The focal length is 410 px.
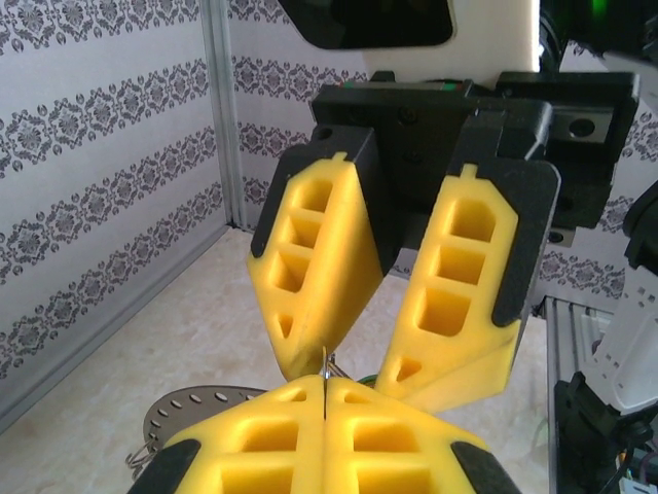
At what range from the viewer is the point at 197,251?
90.6 centimetres

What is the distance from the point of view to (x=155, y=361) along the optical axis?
0.660 metres

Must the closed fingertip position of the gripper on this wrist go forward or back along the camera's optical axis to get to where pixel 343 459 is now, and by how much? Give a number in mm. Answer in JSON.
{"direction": "back", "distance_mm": 34}

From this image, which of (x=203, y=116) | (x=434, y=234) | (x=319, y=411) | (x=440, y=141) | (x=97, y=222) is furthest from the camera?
(x=203, y=116)

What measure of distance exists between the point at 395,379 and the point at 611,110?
90mm

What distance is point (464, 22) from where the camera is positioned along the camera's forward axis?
0.106m

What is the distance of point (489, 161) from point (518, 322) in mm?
40

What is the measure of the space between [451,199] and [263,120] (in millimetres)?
826

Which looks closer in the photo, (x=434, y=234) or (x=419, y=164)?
(x=434, y=234)

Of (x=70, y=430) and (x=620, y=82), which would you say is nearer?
(x=620, y=82)

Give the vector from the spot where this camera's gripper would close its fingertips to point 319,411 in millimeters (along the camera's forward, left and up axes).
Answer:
(-19, 1, 5)

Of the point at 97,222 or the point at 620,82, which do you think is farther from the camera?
the point at 97,222

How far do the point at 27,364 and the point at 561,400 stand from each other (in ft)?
2.691

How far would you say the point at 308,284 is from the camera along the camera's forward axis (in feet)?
0.362

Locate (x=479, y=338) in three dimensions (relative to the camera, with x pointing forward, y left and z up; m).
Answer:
(0.089, -0.035, -0.019)

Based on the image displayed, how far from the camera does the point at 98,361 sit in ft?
2.154

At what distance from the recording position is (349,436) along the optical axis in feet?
0.220

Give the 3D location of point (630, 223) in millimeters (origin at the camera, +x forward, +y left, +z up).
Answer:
(363, -280, 24)

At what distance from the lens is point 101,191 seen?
2.176ft

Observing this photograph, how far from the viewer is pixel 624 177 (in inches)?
25.52

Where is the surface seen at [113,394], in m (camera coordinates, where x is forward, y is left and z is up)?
(0.609, 0.317, -0.219)

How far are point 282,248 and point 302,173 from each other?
24mm

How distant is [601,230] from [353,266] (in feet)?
2.468

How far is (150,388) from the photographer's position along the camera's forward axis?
0.620 m

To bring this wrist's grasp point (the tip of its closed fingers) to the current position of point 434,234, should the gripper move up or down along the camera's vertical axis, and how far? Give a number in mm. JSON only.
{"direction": "up", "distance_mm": 38}

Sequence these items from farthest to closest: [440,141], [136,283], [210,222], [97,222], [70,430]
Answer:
[210,222] → [136,283] → [97,222] → [70,430] → [440,141]

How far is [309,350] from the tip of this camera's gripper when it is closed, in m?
0.021
